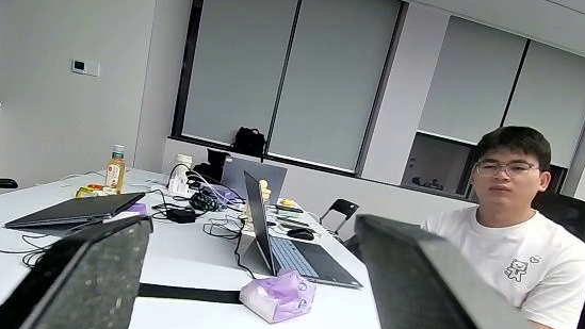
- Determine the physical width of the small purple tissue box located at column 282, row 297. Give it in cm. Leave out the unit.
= 7.7
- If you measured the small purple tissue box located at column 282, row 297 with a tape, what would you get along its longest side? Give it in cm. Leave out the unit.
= 13.4
